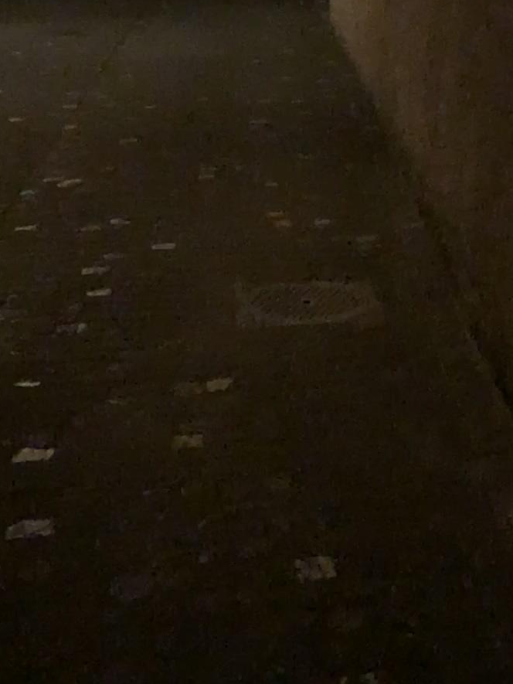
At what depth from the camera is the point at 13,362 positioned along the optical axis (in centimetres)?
397

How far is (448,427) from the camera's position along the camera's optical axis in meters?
3.33

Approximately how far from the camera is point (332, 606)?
2.48 m

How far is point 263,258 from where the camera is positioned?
4.97m

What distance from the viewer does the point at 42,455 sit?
3265mm

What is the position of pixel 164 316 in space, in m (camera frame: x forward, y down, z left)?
(4.35, -0.09, 0.32)

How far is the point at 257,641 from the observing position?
7.79 ft

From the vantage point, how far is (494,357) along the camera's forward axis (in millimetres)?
3657

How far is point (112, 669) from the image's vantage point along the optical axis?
7.59ft

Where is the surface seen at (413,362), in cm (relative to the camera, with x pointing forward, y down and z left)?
(383, 7, -49)

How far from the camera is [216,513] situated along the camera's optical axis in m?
2.90
